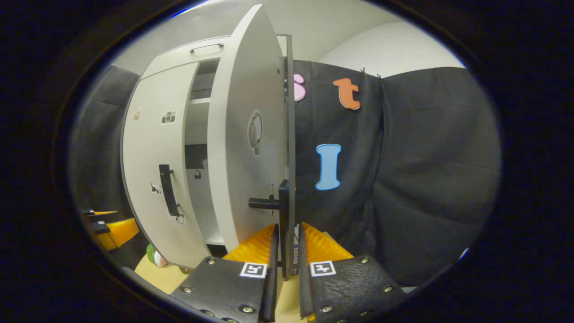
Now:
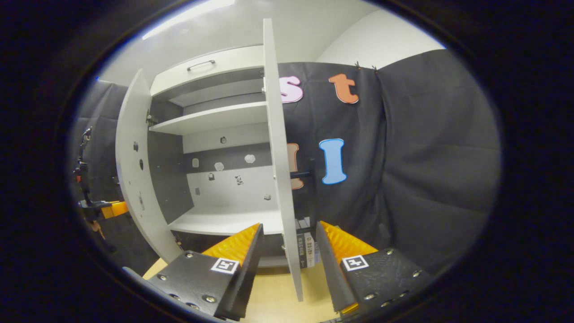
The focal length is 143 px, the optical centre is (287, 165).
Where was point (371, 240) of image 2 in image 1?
[356, 247]
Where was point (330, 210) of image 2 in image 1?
[320, 216]
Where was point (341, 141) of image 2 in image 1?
[338, 147]
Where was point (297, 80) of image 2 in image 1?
[300, 79]
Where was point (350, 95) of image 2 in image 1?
[352, 101]
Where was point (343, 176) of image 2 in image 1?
[337, 183]
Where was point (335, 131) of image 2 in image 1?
[334, 136]
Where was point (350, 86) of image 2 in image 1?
[353, 91]
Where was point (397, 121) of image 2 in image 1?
[396, 132]
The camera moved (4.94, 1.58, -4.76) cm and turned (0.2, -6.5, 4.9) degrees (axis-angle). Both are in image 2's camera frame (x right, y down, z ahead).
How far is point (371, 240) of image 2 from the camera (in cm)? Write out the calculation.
Match in image 1: (356, 247)
Lens distortion: too large to triangulate
Estimated depth ~ 87.6 cm
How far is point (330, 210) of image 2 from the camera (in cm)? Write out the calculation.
Match in image 1: (320, 216)
Lens distortion: too large to triangulate
Estimated depth ~ 81.8 cm
